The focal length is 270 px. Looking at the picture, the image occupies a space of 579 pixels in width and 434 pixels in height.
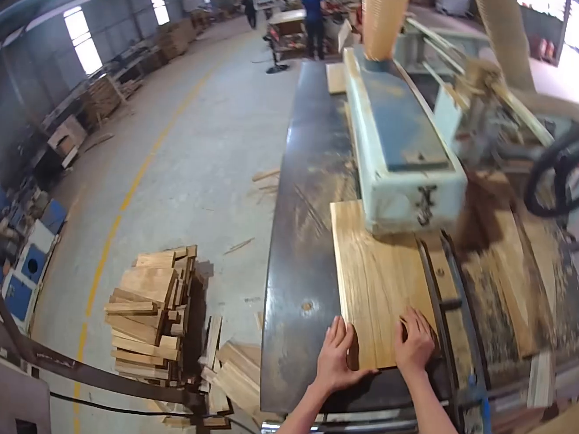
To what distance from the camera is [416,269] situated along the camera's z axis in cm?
63.4

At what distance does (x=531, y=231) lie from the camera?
59.9 cm

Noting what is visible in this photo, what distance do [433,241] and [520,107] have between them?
0.435m

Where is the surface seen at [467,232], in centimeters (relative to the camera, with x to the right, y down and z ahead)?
(53.0, 3.9, 68.6)

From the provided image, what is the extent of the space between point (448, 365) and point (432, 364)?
49 millimetres

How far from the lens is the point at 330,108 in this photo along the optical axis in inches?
49.32

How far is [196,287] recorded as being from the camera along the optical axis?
5.485 ft

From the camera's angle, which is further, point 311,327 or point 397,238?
point 397,238

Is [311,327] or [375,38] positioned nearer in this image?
[311,327]

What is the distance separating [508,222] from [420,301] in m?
0.396

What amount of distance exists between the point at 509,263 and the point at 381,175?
44.7 centimetres

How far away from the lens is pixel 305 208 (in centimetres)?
87.1

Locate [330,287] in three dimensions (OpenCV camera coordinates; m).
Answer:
(0.104, 0.184, 0.685)

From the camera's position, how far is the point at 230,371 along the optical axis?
4.202 ft

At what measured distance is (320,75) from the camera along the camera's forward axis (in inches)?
59.75

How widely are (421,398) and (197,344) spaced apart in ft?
4.654

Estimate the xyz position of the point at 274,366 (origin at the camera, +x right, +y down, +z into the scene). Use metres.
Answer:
(-0.048, 0.358, 0.585)

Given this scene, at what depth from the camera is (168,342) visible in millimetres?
1168

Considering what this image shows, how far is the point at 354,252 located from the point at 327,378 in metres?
0.349

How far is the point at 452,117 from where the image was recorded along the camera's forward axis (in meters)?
0.549
